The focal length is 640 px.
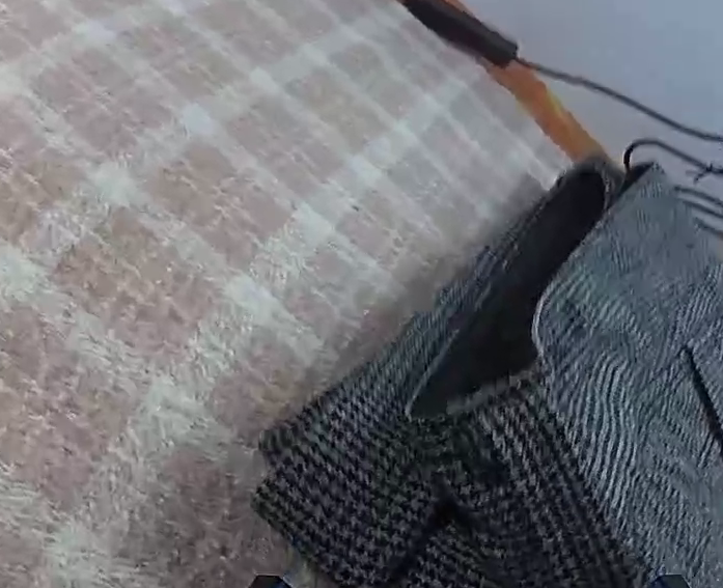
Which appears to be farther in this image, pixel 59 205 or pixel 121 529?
pixel 59 205

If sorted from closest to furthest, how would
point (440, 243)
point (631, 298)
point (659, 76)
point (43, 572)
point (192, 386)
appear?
point (43, 572) → point (192, 386) → point (631, 298) → point (440, 243) → point (659, 76)

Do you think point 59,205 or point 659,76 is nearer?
point 59,205

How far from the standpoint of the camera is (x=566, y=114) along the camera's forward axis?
0.365 metres

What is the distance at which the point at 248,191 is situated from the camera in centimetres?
18.2

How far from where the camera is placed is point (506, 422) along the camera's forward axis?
13.0cm

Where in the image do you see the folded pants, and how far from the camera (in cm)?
(566,478), 12.7 cm

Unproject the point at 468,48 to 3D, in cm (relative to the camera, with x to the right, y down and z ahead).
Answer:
(5.4, -14.0, 33.6)

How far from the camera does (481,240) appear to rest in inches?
9.52

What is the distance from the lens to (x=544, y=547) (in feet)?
0.414

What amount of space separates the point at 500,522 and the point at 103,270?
0.107 metres

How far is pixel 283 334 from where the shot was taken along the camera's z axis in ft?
0.531

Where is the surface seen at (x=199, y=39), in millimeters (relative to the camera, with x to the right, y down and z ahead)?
(-58, -90, 207)

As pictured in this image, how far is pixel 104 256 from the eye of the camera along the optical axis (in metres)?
0.143

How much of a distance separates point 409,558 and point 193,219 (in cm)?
10.1

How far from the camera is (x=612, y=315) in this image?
183 millimetres

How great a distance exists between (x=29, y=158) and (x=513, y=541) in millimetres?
149

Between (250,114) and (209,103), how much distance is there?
1.5 cm
